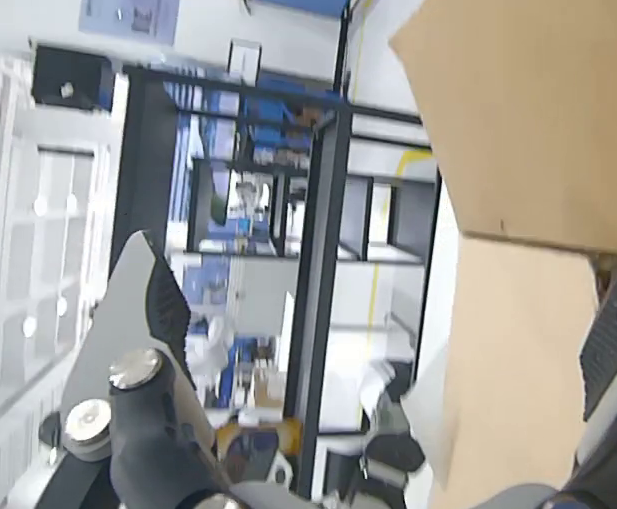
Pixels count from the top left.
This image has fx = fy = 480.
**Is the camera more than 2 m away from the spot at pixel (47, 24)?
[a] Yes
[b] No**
a

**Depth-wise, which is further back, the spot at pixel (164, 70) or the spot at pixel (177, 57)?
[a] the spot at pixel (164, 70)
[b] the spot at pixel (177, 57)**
b

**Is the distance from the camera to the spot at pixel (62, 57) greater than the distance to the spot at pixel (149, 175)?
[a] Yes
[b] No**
a

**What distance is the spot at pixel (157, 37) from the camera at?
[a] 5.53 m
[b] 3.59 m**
b

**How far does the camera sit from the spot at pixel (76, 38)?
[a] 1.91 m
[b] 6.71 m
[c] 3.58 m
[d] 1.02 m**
c

